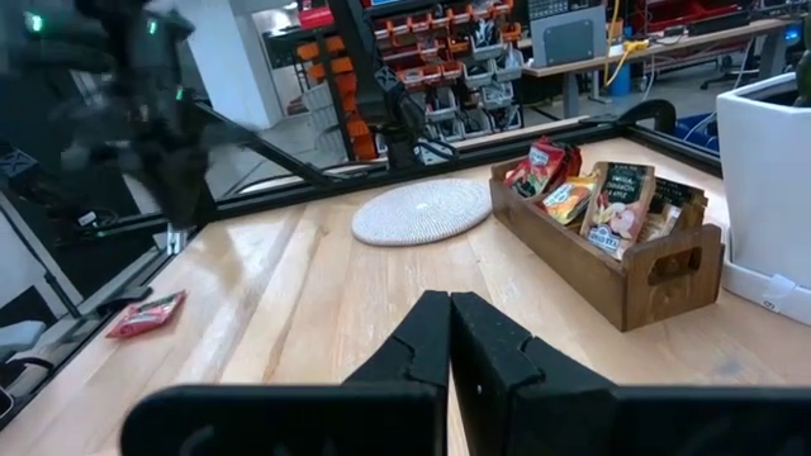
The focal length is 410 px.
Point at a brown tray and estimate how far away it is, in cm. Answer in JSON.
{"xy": [635, 293], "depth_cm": 28.4}
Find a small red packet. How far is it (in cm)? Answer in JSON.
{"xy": [147, 316], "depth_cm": 44.1}
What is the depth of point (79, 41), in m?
0.332
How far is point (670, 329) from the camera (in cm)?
29.2
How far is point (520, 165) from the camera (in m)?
0.457
